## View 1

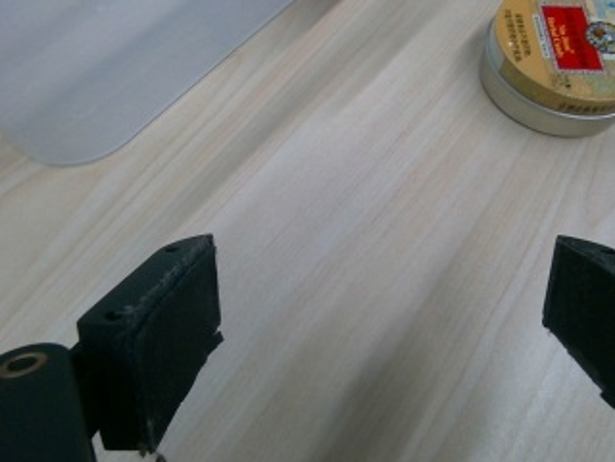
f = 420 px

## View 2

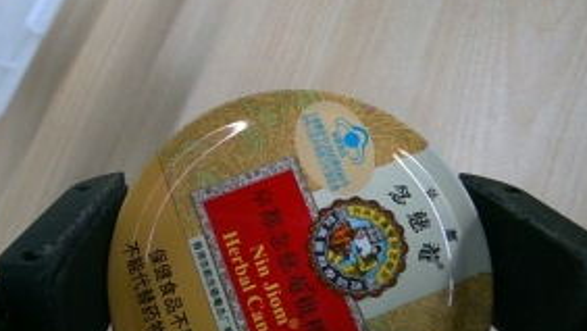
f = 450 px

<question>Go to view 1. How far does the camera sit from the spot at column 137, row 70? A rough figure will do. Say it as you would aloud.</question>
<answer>twenty centimetres</answer>
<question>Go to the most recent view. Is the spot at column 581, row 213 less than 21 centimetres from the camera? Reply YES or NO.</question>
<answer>YES</answer>
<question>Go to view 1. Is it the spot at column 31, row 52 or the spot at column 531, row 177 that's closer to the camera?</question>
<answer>the spot at column 531, row 177</answer>
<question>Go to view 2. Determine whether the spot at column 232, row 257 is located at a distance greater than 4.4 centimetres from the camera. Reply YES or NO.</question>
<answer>YES</answer>
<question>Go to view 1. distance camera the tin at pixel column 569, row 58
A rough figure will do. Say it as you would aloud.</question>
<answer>sixteen centimetres</answer>
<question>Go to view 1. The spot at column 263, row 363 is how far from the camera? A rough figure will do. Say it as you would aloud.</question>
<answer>fourteen centimetres</answer>
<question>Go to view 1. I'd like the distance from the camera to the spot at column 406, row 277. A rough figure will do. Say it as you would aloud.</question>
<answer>fifteen centimetres</answer>
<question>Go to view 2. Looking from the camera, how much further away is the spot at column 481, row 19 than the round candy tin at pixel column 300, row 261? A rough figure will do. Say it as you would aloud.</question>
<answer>nine centimetres</answer>
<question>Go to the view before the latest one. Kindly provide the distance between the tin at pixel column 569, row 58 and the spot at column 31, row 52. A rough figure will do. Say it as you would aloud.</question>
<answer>twenty-four centimetres</answer>
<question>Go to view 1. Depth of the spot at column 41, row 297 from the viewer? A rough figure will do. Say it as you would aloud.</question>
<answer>sixteen centimetres</answer>
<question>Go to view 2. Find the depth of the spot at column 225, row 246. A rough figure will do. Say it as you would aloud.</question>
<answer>seven centimetres</answer>
